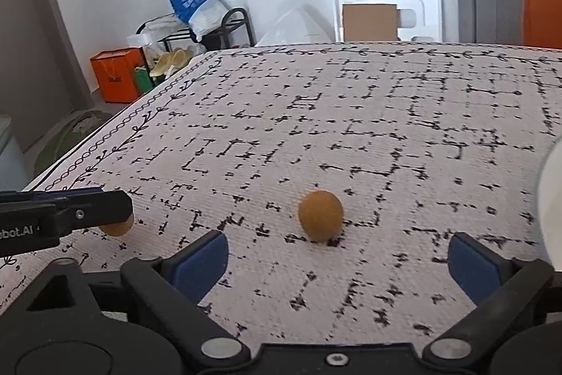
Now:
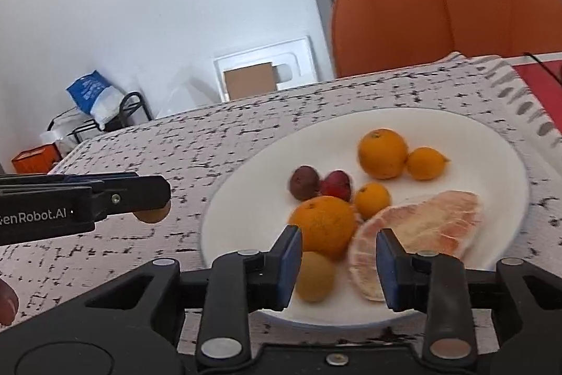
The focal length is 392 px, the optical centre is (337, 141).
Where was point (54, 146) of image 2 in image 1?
[141, 50]
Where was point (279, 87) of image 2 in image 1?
[401, 34]
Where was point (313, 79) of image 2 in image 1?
[439, 32]
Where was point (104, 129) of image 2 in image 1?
[200, 42]
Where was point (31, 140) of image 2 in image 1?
[116, 41]
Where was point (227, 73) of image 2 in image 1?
[345, 6]
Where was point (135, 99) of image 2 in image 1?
[239, 15]
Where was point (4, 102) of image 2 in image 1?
[93, 0]
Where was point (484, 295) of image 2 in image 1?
on the gripper
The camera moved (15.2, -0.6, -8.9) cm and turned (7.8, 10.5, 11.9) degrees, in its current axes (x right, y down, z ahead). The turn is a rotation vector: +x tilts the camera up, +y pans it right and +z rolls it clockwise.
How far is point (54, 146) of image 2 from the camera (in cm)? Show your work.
Same point in image 1: (141, 50)
Lens distortion: too large to triangulate
Estimated depth: about 188.0 cm
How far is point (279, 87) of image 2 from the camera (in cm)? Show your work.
Same point in image 1: (401, 34)
Lens distortion: small
Corrected for the turn = (401, 34) rotated by (-7.8, -10.5, -11.9) degrees = (311, 87)
Shift in x = 311 - 279 = 32 px
Pixels from centre = 311 - 337 = -26 px
Depth = (focal length * move right - pixels from centre * move ahead) / shift = (392 * 15.2 - (-26) * (-8.9)) / 32 = (5958.4 - 231.4) / 32 = 5727 / 32 = 179.0 cm
